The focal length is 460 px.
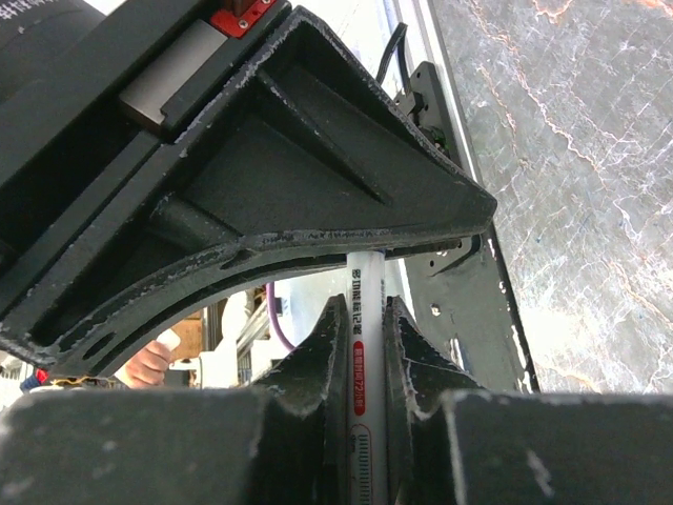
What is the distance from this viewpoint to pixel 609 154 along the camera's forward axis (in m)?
0.25

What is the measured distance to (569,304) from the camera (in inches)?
10.78

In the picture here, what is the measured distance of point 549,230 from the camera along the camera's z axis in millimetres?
292

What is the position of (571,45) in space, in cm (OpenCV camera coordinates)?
(15.4, -13.5, 28.4)

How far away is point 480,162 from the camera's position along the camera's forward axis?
35.8cm

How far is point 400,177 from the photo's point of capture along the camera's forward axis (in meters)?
0.13

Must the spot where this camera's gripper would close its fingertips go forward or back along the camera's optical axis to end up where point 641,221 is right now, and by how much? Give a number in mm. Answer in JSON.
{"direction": "forward", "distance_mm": 86}

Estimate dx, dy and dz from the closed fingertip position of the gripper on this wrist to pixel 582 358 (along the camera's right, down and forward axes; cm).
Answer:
(13.8, 4.7, 11.4)

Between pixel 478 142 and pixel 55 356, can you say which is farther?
pixel 478 142

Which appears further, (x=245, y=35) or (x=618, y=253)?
(x=618, y=253)

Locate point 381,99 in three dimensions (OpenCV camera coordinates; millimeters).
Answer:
(13, -43, 126)

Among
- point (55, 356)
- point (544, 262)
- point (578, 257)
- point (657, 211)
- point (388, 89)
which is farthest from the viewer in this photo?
point (388, 89)

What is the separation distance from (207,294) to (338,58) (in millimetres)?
73

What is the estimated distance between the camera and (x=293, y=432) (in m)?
0.04

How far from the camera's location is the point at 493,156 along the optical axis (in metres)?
0.34

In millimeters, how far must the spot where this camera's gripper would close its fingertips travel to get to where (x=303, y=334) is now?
561

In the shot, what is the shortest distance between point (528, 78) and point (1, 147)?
323 mm

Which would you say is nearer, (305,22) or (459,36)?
(305,22)

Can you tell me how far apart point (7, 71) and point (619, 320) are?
0.918 feet

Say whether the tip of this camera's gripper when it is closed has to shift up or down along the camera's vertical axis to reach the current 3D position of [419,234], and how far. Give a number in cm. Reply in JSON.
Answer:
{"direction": "up", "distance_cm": 2.2}

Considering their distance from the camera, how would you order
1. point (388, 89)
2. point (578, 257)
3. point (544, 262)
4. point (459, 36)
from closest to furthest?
point (578, 257), point (544, 262), point (459, 36), point (388, 89)

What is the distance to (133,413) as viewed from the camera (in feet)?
0.11

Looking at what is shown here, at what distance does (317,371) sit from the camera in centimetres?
8.5

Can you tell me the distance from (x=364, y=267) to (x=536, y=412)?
0.308ft

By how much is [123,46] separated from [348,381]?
3.16 inches

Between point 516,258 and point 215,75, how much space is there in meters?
0.27

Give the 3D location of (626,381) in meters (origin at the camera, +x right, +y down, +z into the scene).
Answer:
(0.161, 0.071, 0.237)
